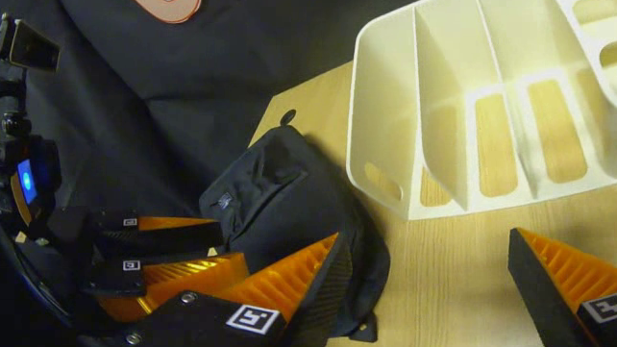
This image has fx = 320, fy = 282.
Query: Estimate how far from the lens the bookshelf at (x=520, y=86) is. Reply in plain English.
Result: 33.1 centimetres from the camera.
Query: I'd like the distance from the camera to the spot at pixel (x=416, y=305). Reply in plain English.
Result: That's 29.6 centimetres.
Query: How far is the spot at pixel (x=555, y=251) from me, looking through this camera? Reply in plain English.
Result: Its depth is about 9.7 centimetres.
Query: Next: the spot at pixel (x=284, y=63) or the spot at pixel (x=425, y=318), which is closer to the camera? Reply in plain English.
Result: The spot at pixel (x=425, y=318), it seems.
Query: How far off is the spot at pixel (x=573, y=109) from whoever took this picture? Reply in plain English.
Result: That's 25.6 centimetres.
Query: What's the camera's distance to the spot at pixel (x=263, y=209)? Reply in plain English.
Result: 48.1 centimetres from the camera.
Query: How far into the scene is the spot at pixel (x=457, y=326), counting from the camera? Reply in plain English.
Result: Maybe 25.0 centimetres.
